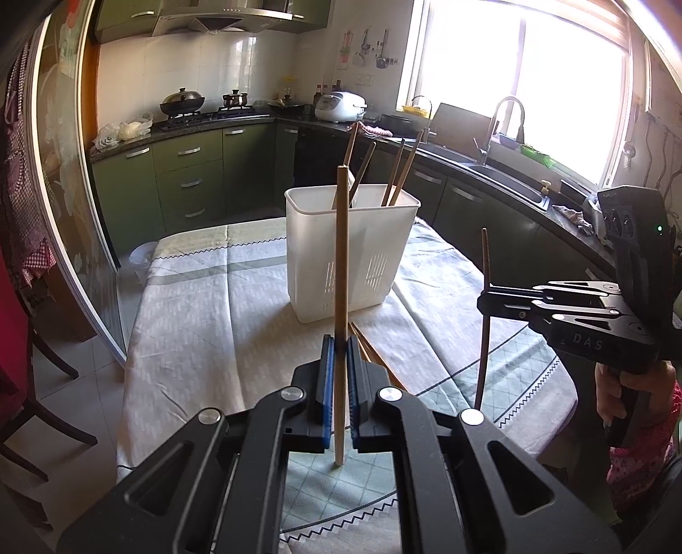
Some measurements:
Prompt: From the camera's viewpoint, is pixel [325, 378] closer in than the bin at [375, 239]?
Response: Yep.

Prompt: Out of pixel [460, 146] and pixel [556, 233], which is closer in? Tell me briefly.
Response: Pixel [556, 233].

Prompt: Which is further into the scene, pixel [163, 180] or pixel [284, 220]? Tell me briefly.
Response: The more distant is pixel [163, 180].

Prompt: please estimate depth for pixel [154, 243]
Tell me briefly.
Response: It's roughly 128.3 cm from the lens.

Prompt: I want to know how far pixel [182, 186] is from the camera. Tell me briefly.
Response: About 137.3 cm.

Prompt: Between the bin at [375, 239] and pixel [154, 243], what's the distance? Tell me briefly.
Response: Best guess: 153.0 cm.

